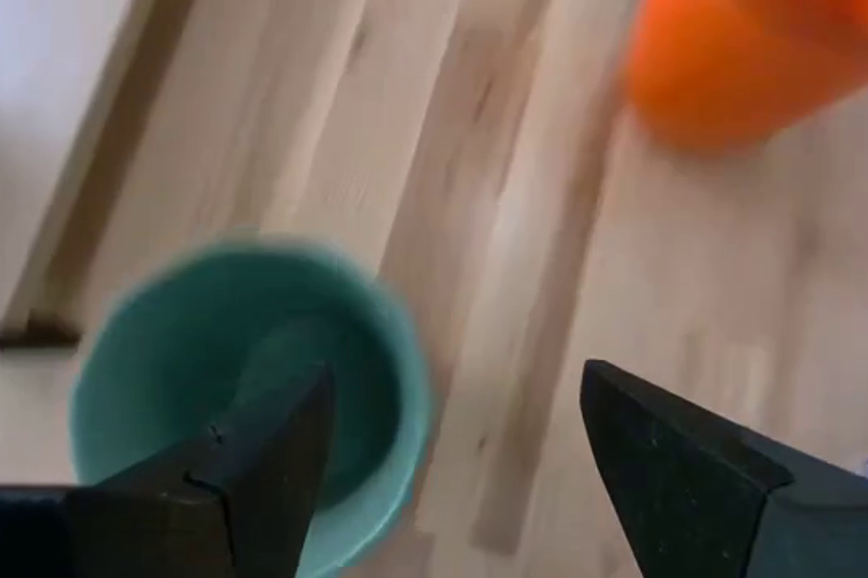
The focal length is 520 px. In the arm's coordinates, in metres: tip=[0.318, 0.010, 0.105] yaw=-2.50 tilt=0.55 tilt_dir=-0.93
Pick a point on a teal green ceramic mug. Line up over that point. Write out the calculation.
Teal green ceramic mug: pixel (241, 323)
Going straight down, the gripper lands at: (443, 394)
Error right in the image ≈ -0.072 m
Error up in the image ≈ 0.024 m
Image right, in the arm's axes = (cos(yaw), sin(yaw)) = (cos(-2.50), sin(-2.50)) = (-0.801, -0.598)
Image up, in the arm's axes = (-sin(yaw), cos(yaw)) = (0.598, -0.801)
Move = error right * image right + error up * image up = -0.072 * (-0.801, -0.598) + 0.024 * (0.598, -0.801) = (0.072, 0.024) m
New position = tip + move = (0.318, 0.010) + (0.072, 0.024) = (0.390, 0.034) m
Length of the move = sqrt(0.072^2 + 0.024^2) = 0.076 m
Lined up before the move (within 0.02 m)? 0.076 >= 0.02, so no
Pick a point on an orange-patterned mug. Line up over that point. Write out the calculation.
Orange-patterned mug: pixel (742, 62)
Going straight down, the gripper lands at: (443, 394)
Error right in the image ≈ 0.096 m
Error up in the image ≈ 0.104 m
Image right, in the arm's axes = (cos(yaw), sin(yaw)) = (cos(-2.50), sin(-2.50)) = (-0.801, -0.598)
Image up, in the arm's axes = (-sin(yaw), cos(yaw)) = (0.598, -0.801)
Move = error right * image right + error up * image up = 0.096 * (-0.801, -0.598) + 0.104 * (0.598, -0.801) = (-0.015, -0.141) m
New position = tip + move = (0.318, 0.010) + (-0.015, -0.141) = (0.303, -0.131) m
Length of the move = sqrt((-0.015)^2 + (-0.141)^2) = 0.142 m
Lined up before the move (within 0.02 m)? 0.142 >= 0.02, so no
